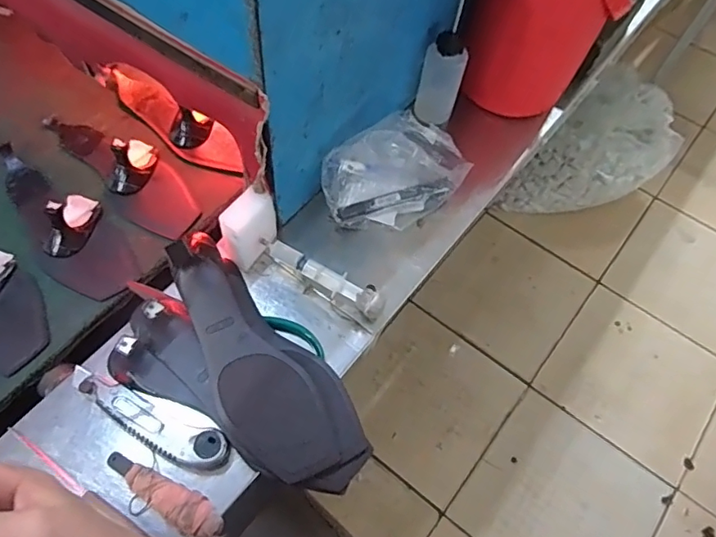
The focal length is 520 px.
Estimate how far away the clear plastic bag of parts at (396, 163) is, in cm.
56.5
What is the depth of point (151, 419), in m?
0.457
